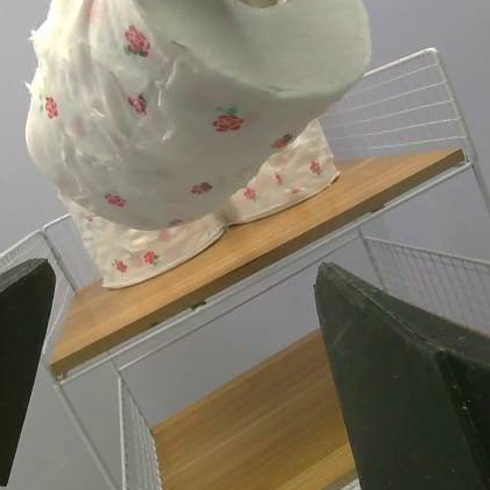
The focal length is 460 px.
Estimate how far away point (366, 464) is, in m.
0.104
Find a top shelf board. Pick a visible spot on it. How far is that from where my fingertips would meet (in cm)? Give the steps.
Where the fingertips would meet: pixel (178, 275), depth ≈ 14.9 cm
Top shelf board: pixel (105, 317), depth ≈ 29.9 cm
Forward = object depth - fingertip depth = 29.9 - 14.9 = 15.0 cm
Right of the fingertips ≈ -5.4 cm
Down from the fingertips ≈ 4.7 cm
Straight-line distance = √(forward² + right² + down²) = √(15.0² + (-5.4)² + 4.7²) = 16.6 cm
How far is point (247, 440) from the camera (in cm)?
37.9
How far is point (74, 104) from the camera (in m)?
0.164
